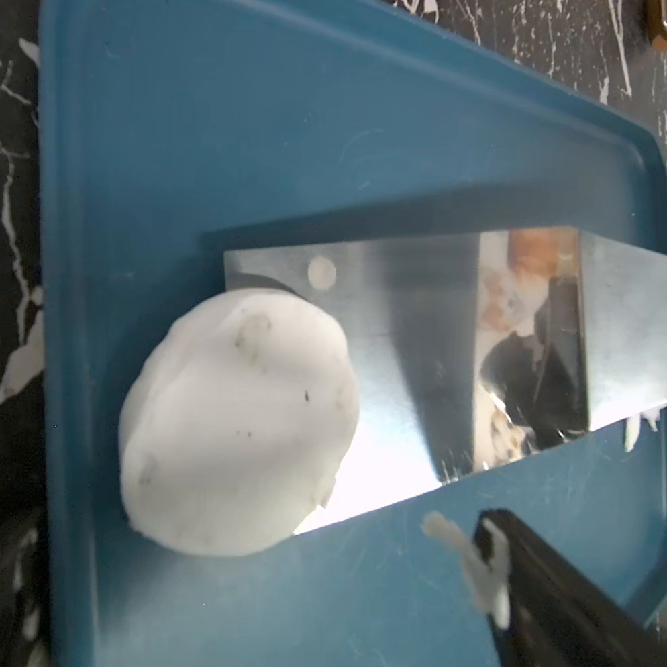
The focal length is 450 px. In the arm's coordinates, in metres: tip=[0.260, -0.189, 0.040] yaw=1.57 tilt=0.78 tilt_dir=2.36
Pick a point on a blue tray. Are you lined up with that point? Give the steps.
Blue tray: pixel (260, 111)
Going straight down, the gripper lands at: (242, 516)
Gap right in the image ≈ 0.016 m
Gap up in the image ≈ 0.098 m
Image right, in the arm's axes = (cos(yaw), sin(yaw)) = (cos(1.57), sin(1.57)) = (0.001, 1.000)
Image up, in the arm's axes = (-sin(yaw), cos(yaw)) = (-1.000, 0.001)
Move = gap right · image right + gap up · image up = 0.016 · (0.001, 1.000) + 0.098 · (-1.000, 0.001) = (-0.098, 0.016) m
New position = tip + move = (0.260, -0.189) + (-0.098, 0.016) = (0.162, -0.173) m
Length of the move = √((-0.098)² + 0.016²) = 0.099 m
Lined up (within 0.02 m)? 0.099 ≥ 0.02, so no
